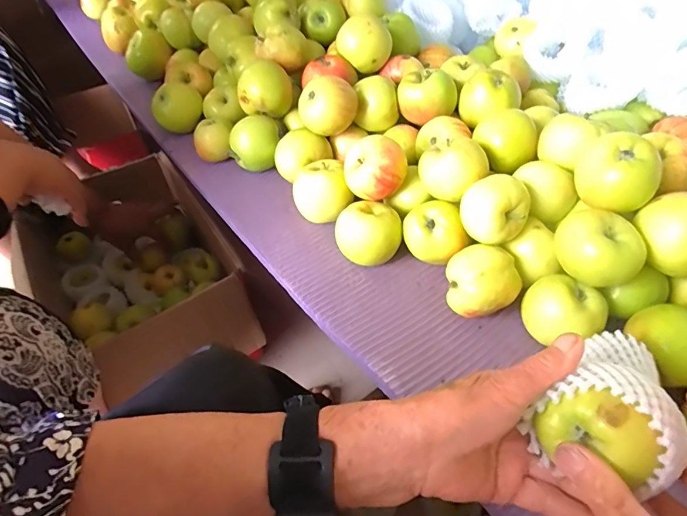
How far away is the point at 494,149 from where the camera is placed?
0.44 metres

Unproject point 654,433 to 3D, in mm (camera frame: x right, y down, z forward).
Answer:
(154, 87, 219)

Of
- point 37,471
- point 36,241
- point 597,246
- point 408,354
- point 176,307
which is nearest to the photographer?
point 37,471

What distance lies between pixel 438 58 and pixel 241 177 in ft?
0.98

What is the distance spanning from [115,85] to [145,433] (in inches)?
28.48

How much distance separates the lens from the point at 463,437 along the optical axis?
0.23 meters

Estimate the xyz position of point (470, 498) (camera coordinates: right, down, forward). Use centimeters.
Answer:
(7.4, 13.9, 25.6)

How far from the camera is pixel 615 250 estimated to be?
1.108ft

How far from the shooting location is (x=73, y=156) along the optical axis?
43.25 inches

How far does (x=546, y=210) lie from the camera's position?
1.350 feet

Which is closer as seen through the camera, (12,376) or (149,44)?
(12,376)

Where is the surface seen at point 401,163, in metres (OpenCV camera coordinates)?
(0.057, -0.093, 0.437)

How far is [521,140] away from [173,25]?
57.3 cm

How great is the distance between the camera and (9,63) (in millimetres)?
906

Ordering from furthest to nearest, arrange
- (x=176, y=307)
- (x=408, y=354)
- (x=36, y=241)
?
(x=36, y=241)
(x=176, y=307)
(x=408, y=354)

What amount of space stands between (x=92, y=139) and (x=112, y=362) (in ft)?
2.62

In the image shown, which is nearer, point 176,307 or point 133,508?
point 133,508

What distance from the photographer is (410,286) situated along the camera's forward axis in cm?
44.1

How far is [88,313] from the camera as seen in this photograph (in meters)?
0.73

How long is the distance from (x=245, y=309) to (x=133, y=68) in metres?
0.44

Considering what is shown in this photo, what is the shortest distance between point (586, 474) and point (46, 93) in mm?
1224

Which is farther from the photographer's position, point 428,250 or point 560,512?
point 428,250

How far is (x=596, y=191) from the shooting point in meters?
0.37
